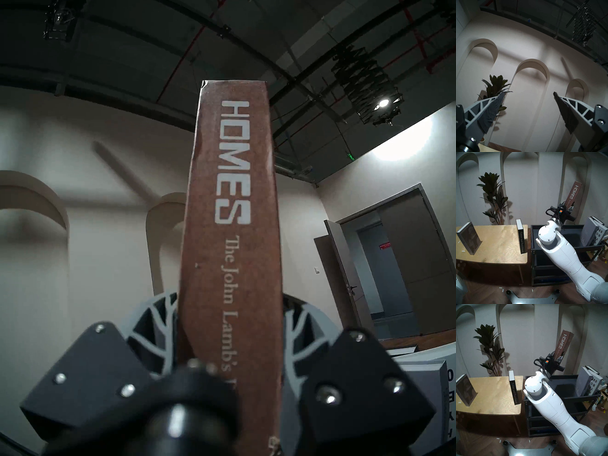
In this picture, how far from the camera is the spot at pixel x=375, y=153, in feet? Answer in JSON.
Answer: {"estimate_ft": 11.2}
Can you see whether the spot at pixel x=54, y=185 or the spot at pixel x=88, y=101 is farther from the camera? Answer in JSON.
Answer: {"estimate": "spot at pixel x=88, y=101"}
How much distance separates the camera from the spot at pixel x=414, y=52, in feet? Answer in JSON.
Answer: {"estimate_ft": 10.9}
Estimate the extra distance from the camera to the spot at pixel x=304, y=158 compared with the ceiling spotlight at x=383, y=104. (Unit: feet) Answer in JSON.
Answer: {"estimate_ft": 12.4}
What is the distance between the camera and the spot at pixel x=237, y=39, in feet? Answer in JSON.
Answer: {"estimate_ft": 4.8}
